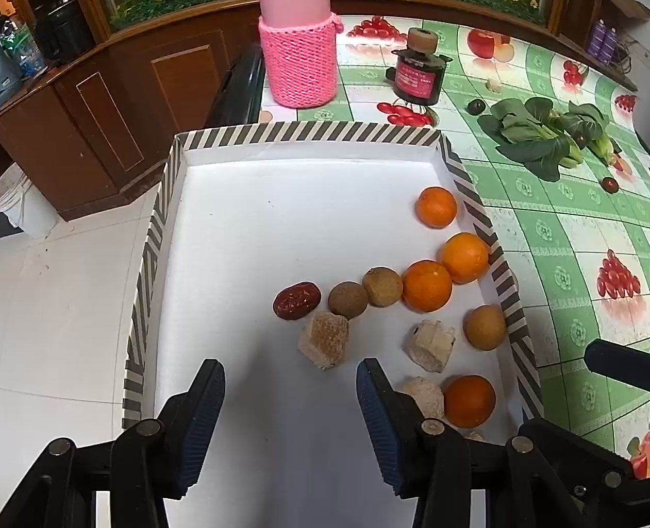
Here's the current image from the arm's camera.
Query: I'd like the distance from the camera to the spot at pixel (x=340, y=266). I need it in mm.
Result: 209
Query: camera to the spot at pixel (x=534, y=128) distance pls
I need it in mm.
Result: 279
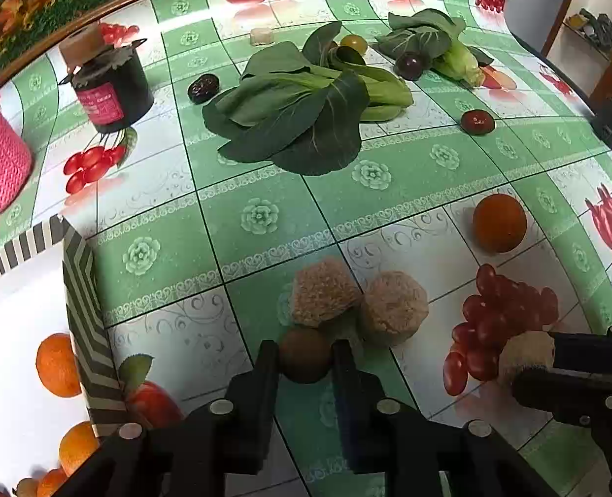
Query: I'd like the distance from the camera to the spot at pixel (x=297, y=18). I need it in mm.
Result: 274
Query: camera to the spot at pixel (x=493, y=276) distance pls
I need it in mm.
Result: 142
